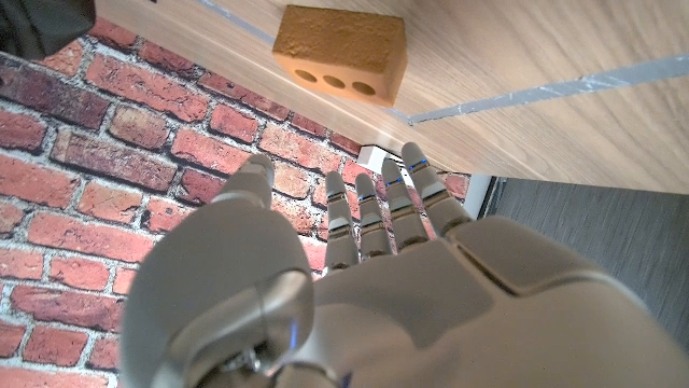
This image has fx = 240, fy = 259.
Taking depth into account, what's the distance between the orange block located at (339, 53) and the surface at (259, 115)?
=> About 0.374 m apart.
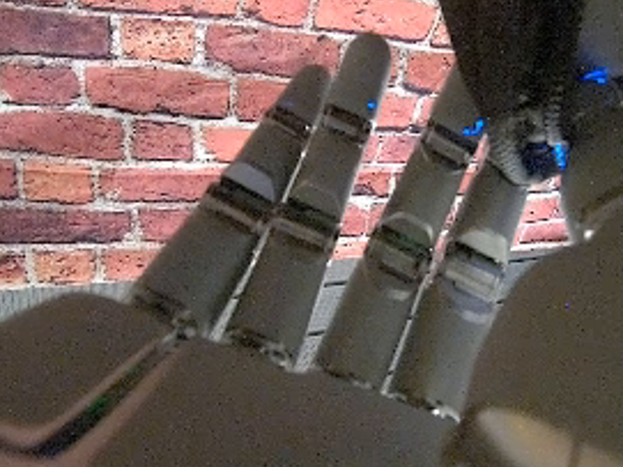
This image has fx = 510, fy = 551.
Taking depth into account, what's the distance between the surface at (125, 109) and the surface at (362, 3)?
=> About 0.349 m apart.
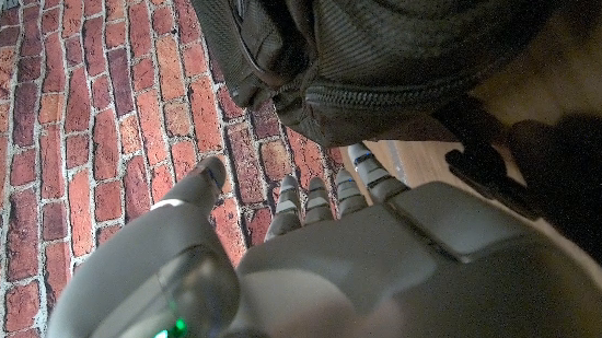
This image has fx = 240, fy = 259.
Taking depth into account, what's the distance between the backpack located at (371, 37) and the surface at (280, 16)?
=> About 0.071 m apart.
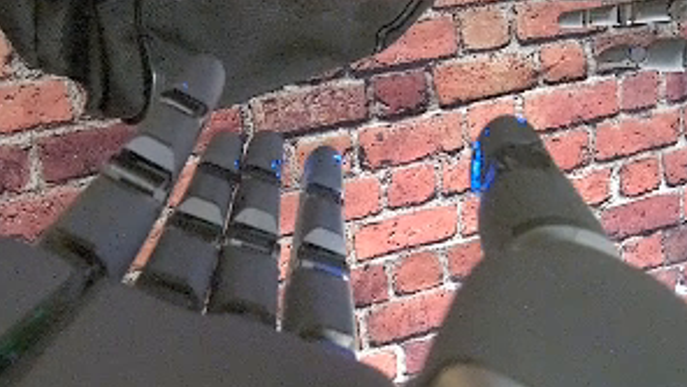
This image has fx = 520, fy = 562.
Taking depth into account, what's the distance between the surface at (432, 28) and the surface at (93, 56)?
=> About 0.610 m apart.
